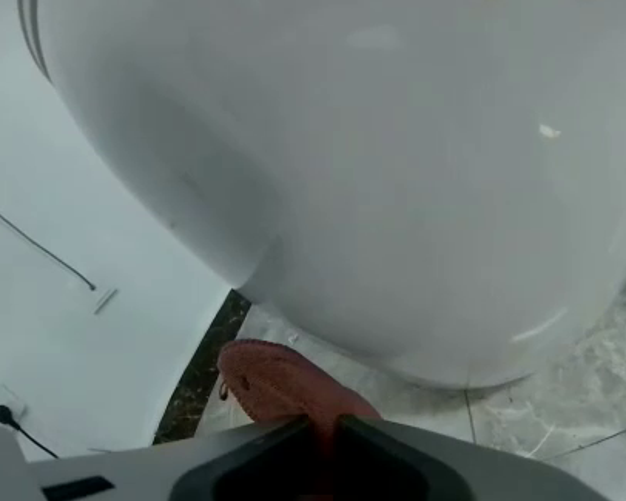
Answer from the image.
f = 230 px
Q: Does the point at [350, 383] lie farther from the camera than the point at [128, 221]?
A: No.
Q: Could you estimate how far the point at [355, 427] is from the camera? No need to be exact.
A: ~3 inches.
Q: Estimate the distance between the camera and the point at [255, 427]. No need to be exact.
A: ~3 inches.
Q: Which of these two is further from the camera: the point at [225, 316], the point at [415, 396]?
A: The point at [225, 316].
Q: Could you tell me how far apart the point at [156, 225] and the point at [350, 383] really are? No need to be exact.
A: ~28 inches.
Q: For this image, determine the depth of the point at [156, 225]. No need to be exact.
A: ~27 inches.
